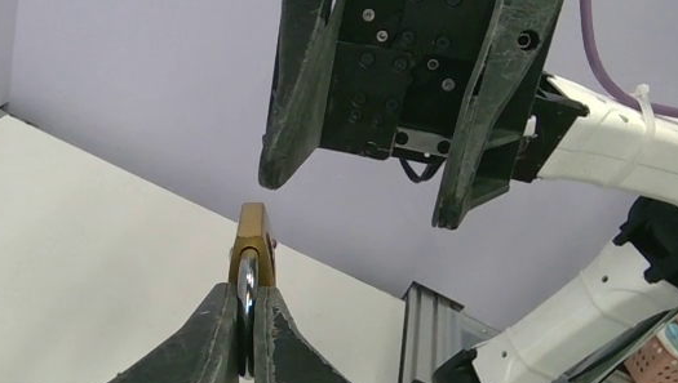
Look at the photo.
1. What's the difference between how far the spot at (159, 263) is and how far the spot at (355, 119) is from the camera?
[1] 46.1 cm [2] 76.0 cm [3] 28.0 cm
[1] 46.1 cm
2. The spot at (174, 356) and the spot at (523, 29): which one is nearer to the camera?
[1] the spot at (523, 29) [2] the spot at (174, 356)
[2] the spot at (174, 356)
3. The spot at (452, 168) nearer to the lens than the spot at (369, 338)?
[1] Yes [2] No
[1] Yes
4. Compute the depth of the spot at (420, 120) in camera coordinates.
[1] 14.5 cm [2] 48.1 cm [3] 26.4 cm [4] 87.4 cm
[3] 26.4 cm
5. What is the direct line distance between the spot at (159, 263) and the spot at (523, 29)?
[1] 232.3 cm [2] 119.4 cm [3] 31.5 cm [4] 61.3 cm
[4] 61.3 cm
